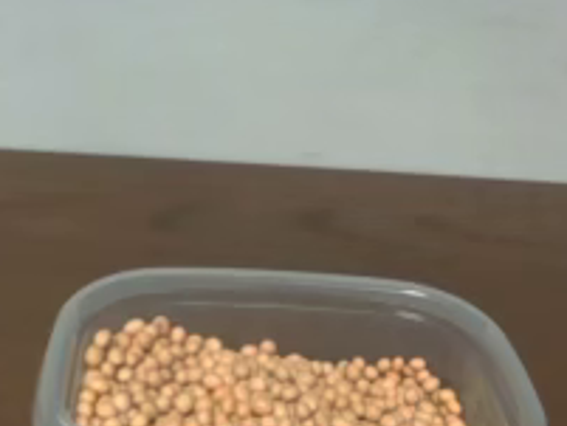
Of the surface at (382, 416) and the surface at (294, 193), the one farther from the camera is the surface at (294, 193).
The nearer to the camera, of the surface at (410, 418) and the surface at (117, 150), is the surface at (410, 418).
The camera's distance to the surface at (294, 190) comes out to 0.607 m.
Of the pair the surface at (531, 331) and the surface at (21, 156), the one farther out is the surface at (21, 156).
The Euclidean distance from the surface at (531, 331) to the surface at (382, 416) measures 0.186 m.
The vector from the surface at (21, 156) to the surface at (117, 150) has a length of 0.063 m.
